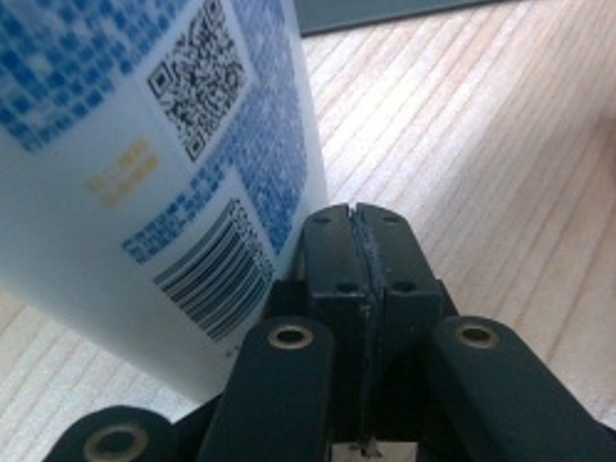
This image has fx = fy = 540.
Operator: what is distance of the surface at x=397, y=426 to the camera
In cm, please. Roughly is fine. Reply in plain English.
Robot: From the lens, the surface at x=397, y=426 is about 8 centimeters away.
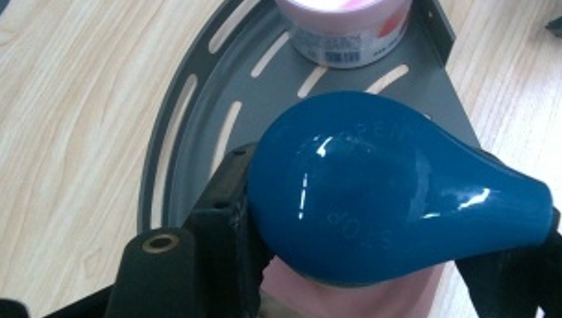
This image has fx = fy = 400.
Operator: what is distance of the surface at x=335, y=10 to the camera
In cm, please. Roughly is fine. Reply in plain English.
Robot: From the lens, the surface at x=335, y=10 is about 22 centimeters away.
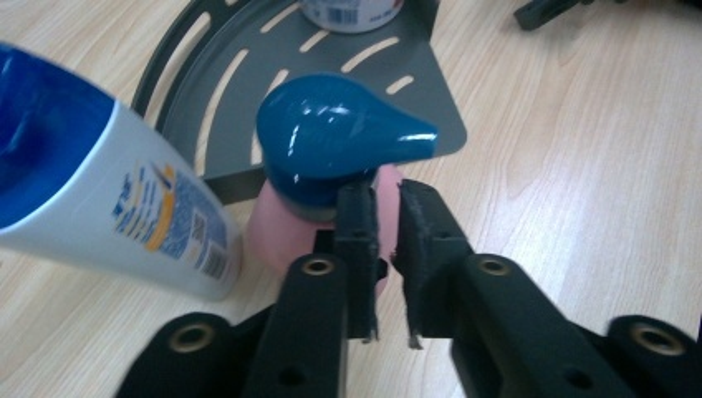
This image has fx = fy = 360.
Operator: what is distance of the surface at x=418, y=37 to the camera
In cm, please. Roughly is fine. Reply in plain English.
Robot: From the lens, the surface at x=418, y=37 is about 29 centimeters away.
